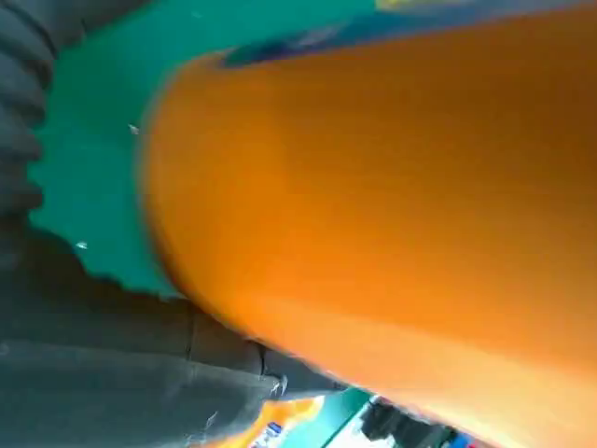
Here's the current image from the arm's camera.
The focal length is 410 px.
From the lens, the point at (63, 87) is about one hundred ninety-three millimetres away.
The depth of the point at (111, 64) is two hundred millimetres.
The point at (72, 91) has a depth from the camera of one hundred ninety-six millimetres.
